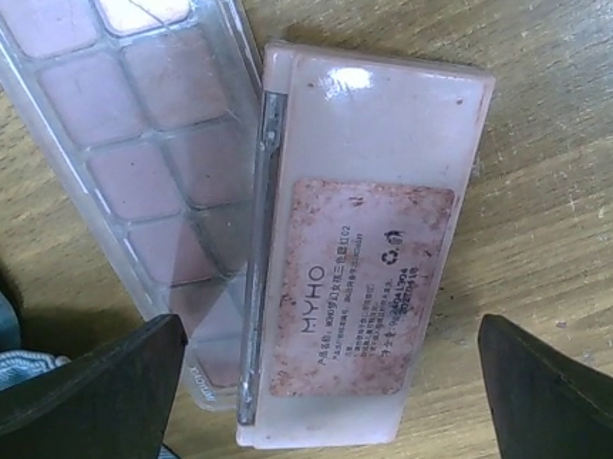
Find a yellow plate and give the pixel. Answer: I'd need a view that shows the yellow plate, and this one doesn't.
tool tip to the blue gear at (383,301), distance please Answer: I can't spot any blue gear.
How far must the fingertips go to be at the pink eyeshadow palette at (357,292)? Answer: 0.9 inches
